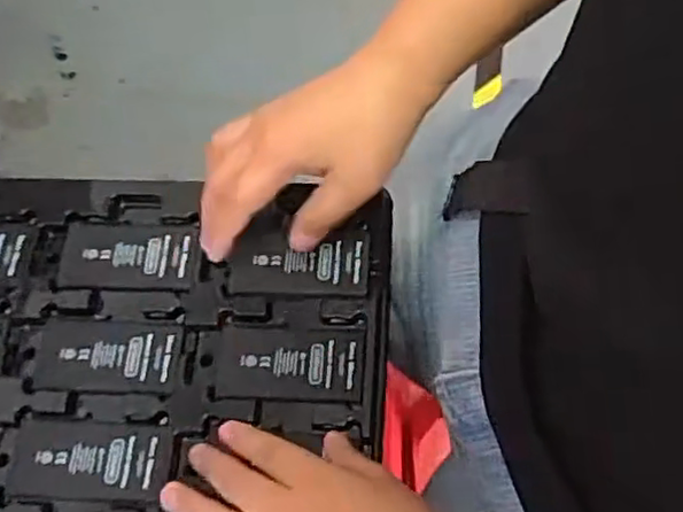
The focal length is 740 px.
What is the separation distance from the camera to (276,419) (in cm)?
42.2

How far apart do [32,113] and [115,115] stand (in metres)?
0.13

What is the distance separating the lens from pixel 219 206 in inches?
15.94

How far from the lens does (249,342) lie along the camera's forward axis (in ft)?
1.45

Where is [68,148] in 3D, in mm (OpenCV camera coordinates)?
(-447, -176, 1239)

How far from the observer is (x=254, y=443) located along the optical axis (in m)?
0.39

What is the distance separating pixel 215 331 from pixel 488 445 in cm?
19.1

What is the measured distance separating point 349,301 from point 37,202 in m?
0.22

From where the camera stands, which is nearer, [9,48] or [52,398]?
[52,398]

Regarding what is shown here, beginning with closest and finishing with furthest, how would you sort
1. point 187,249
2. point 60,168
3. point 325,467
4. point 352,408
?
point 325,467
point 352,408
point 187,249
point 60,168

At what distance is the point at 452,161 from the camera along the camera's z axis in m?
0.46

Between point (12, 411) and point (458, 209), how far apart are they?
0.28 m

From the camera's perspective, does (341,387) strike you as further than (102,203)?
No

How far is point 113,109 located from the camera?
49.56 inches

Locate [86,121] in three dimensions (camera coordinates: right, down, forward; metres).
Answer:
(-0.423, -0.224, 1.255)

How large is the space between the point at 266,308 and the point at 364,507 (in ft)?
0.49

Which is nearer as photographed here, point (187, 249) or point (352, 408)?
point (352, 408)

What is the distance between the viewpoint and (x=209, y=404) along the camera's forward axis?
0.43 metres

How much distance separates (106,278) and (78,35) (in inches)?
38.64

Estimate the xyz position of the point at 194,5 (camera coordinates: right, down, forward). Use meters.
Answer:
(-0.259, -0.443, 1.322)

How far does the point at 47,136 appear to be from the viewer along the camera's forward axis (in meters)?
1.25

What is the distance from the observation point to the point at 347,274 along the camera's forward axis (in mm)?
454

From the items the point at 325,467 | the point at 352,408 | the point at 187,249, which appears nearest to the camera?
the point at 325,467
